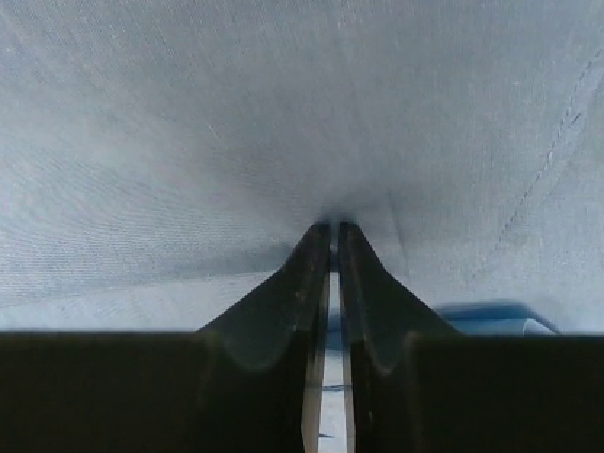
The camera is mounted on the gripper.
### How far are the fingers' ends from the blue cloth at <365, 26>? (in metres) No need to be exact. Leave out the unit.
0.07

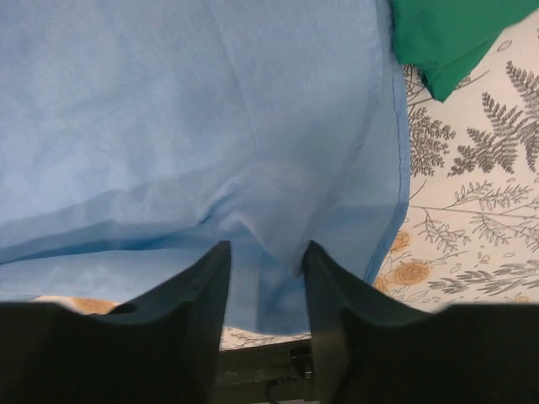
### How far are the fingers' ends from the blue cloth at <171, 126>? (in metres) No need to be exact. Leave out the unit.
0.10

